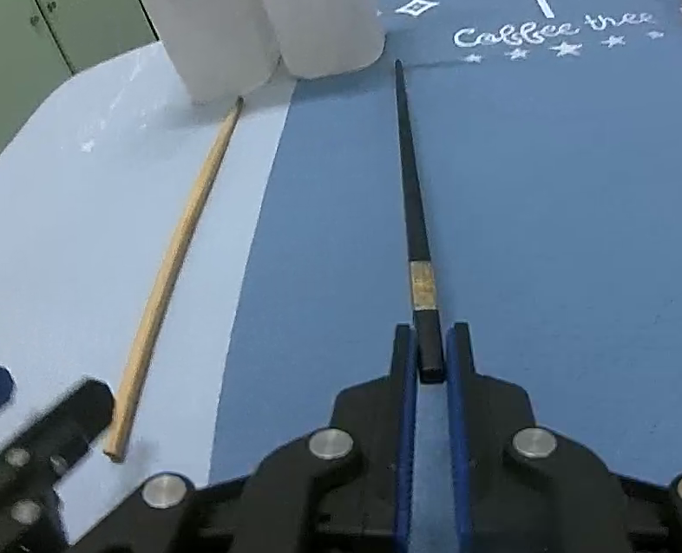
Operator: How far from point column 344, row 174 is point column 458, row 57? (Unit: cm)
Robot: 11.2 centimetres
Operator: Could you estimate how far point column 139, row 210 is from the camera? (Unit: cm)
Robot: 28.3 centimetres
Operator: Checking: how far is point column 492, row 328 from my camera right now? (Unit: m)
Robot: 0.172 metres
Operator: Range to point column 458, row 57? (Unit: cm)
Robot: 28.8 centimetres
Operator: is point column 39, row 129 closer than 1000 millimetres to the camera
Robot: yes
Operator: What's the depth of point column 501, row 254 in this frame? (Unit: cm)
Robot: 19.0 centimetres
